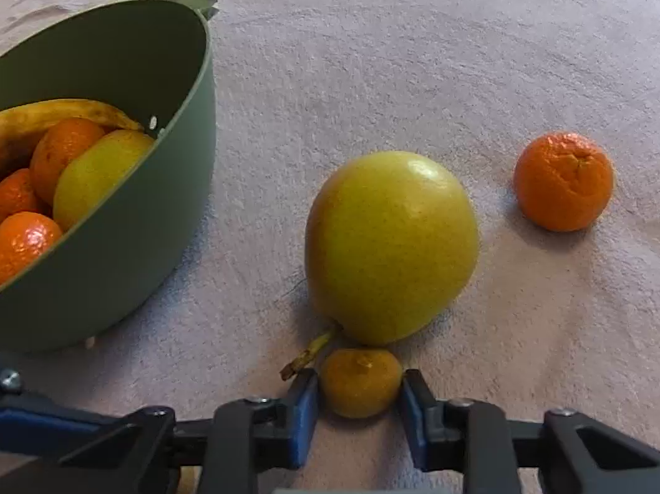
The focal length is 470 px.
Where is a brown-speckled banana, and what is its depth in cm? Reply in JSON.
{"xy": [1, 141], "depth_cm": 19.3}
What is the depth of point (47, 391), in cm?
17.1
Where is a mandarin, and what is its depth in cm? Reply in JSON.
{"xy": [562, 177], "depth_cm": 17.9}
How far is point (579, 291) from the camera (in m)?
0.183
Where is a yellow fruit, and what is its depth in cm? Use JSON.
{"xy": [390, 230], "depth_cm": 14.5}
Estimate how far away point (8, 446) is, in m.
0.096
